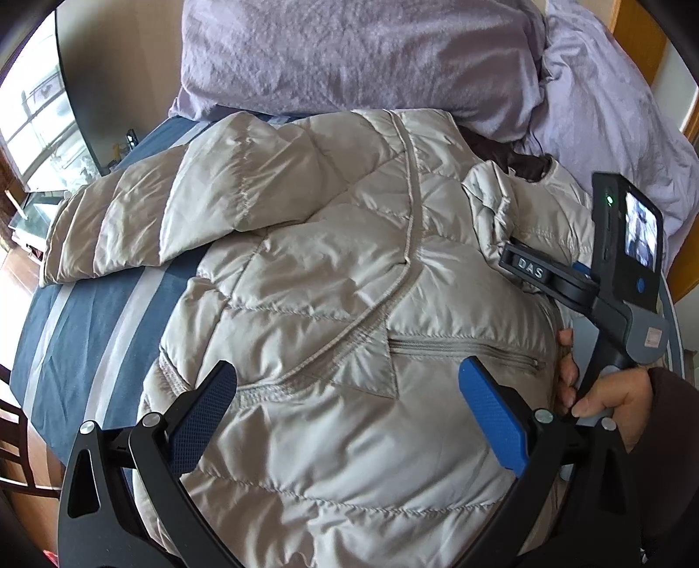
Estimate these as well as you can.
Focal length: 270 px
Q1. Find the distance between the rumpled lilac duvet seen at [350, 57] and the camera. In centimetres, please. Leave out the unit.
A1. 26.1

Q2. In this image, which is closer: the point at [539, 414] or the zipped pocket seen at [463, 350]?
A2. point at [539, 414]

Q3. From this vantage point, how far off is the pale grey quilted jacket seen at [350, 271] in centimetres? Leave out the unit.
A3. 18.7

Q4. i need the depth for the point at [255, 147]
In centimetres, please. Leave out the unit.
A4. 22.2

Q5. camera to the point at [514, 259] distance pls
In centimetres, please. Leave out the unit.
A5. 17.4

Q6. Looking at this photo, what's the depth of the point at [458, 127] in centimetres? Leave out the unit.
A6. 31.9

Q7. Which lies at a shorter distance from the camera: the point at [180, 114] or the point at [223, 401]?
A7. point at [223, 401]

